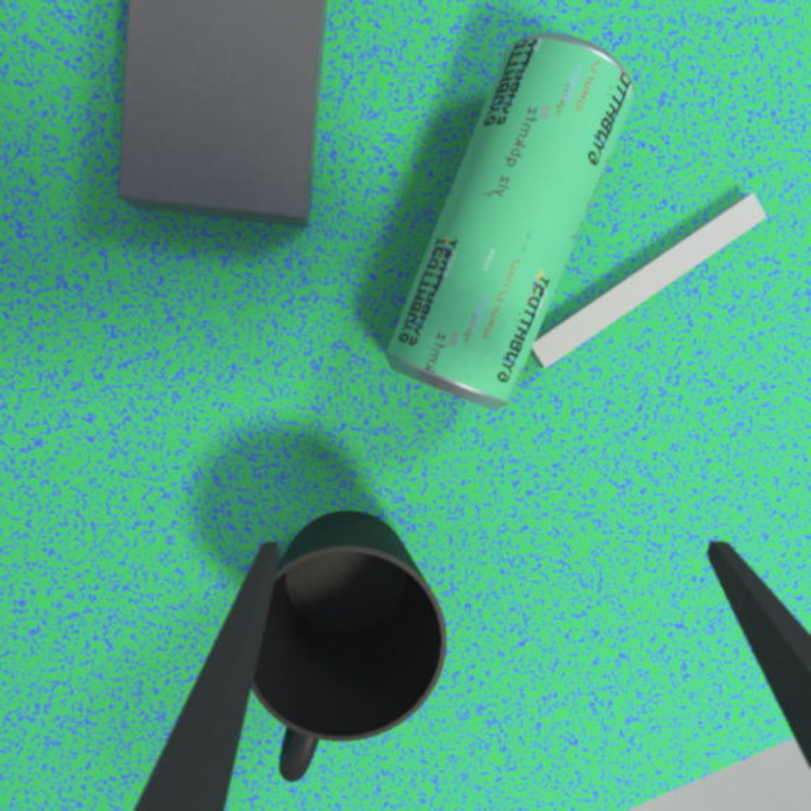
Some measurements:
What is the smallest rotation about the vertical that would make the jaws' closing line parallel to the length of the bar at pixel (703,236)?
34 deg
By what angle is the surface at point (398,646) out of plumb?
6 deg
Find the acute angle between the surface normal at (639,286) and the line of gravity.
0 deg
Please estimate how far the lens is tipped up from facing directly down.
8 deg
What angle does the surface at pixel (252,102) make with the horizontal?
0 deg
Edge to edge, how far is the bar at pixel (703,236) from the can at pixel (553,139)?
1 cm
